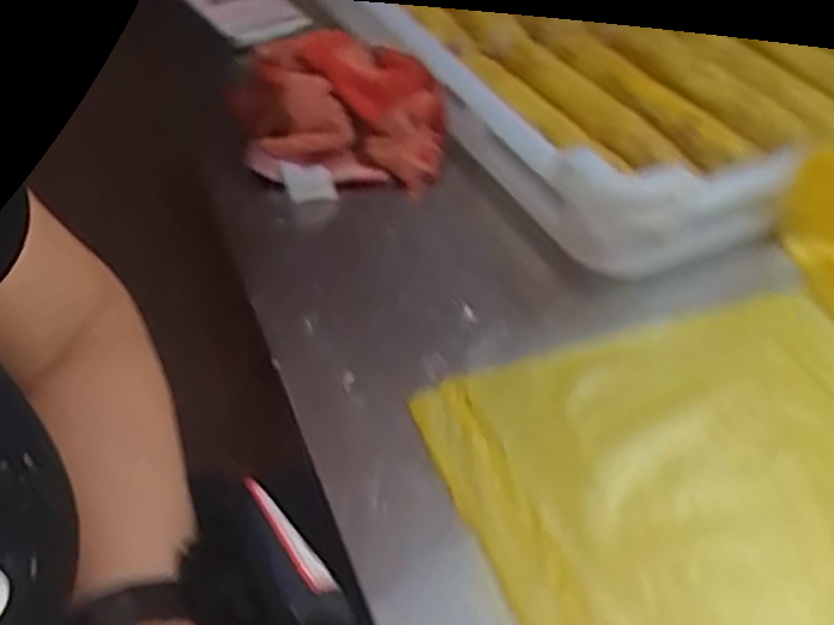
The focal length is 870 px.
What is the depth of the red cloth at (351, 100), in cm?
57.9
